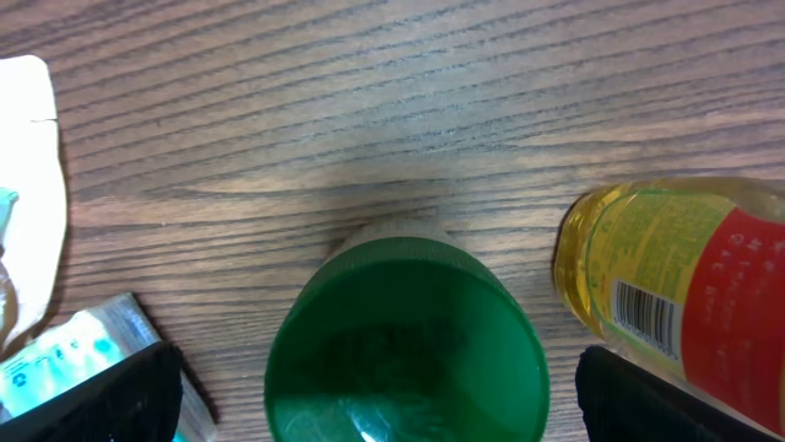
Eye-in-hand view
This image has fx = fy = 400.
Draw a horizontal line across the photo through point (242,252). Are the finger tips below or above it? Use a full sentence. The finger tips appear below point (242,252) in the photo.
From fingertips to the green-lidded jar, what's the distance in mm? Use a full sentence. The gap from the gripper tips to the green-lidded jar is around 15 mm.
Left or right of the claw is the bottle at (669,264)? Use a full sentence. In the photo, the bottle at (669,264) is found to the right of the gripper.
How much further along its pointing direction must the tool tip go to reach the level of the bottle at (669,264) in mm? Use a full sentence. The gripper's remaining advance to be level with the bottle at (669,264) is 19 mm.
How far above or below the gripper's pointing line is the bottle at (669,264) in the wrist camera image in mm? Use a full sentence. For the arm to point straight at the bottle at (669,264), its up/down shift in the gripper's own frame is 17 mm up.
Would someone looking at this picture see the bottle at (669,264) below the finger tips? No.
